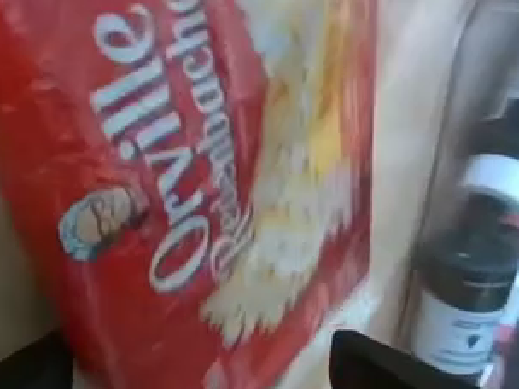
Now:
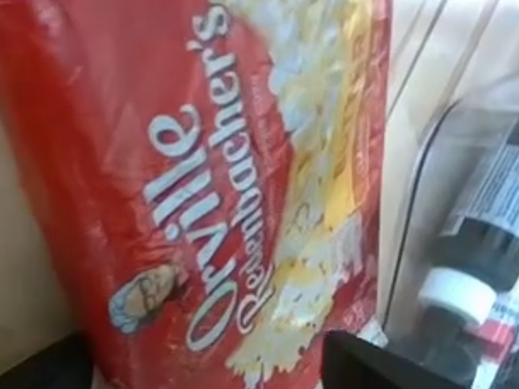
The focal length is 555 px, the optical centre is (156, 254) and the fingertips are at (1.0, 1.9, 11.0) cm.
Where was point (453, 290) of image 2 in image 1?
[496, 177]
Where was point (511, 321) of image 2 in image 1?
out of view
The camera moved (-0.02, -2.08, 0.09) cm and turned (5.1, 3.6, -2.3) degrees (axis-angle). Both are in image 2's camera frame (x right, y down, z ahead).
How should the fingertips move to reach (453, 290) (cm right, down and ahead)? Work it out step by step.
Match in image 1: (496, 177)
Lens distortion: small
Without the rotation = (496, 177) rotated by (-5.1, -3.6, 2.3) degrees = (449, 241)
Disparity in y = 241 − 290 = -49 px
Pixels from centre = 241 − 254 = -13 px
Depth = (focal length × move down − pixels from centre × move ahead) / disparity = (555 × (-2.08) − (-13) × 0.09) / (-49) = (-1154.4 − (-1.17)) / (-49) = -1153.23 / (-49) = 23.5 cm
Right of the camera = (x − centre x) × depth / focal length = (453 − 156) × 23.5 / 555 = 12.6 cm
Down from the camera = (y − centre y) × depth / focal length = (290 − 254) × 23.5 / 555 = 1.5 cm
From the fingertips = (right, down, depth) − fingertips = (12.6, 1.5, 23.5) − (1.0, 1.9, 11.0) = (11.6, -0.4, 12.5) cm
Would closing now pinch that exact spot? no
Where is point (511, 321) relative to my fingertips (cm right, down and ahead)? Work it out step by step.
Match in image 1: out of view, so can't triangulate
Depth ≈ 25.0 cm
Right of the camera = (x − centre x) × depth / focal length = (511 − 156) × 25.0 / 555 = 16.0 cm
Down from the camera = (y − centre y) × depth / focal length = (321 − 254) × 25.0 / 555 = 3.0 cm
From the fingertips = (right, down, depth) − fingertips = (16.0, 3.0, 25.0) − (1.0, 1.9, 11.0) = (15.0, 1.1, 14.0) cm
Would closing now pinch that exact spot? no
